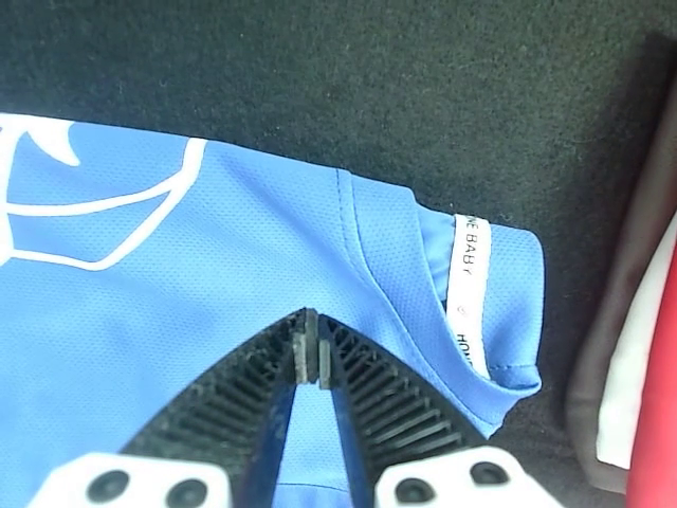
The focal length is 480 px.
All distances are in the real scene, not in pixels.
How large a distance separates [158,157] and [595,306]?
0.161 m

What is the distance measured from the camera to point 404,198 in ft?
0.466

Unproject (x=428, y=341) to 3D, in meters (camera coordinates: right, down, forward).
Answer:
(0.030, 0.029, 0.148)

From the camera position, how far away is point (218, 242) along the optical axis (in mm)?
153

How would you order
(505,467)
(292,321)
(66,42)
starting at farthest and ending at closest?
(66,42)
(292,321)
(505,467)

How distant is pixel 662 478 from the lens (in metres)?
0.126

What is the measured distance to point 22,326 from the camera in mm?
164

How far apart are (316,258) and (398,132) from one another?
0.172ft

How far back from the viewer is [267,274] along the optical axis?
154 mm

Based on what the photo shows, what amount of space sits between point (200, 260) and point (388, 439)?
9.1 centimetres

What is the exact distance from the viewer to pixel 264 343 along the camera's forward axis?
11.6 cm

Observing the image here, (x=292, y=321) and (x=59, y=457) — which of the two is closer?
(x=292, y=321)

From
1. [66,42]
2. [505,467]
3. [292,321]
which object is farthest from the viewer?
[66,42]

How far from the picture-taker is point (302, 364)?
122 mm

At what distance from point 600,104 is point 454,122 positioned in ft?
0.160

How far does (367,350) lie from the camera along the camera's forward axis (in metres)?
0.113

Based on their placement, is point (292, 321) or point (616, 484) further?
point (616, 484)

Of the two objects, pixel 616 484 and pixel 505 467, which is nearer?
pixel 505 467

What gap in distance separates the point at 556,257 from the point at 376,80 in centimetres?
9.0

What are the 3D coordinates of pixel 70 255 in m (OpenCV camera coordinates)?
(-0.085, 0.003, 0.157)

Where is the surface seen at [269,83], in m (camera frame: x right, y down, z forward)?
(-0.021, -0.055, 0.161)

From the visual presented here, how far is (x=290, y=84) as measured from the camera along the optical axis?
161mm

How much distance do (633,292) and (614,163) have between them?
4.4 centimetres
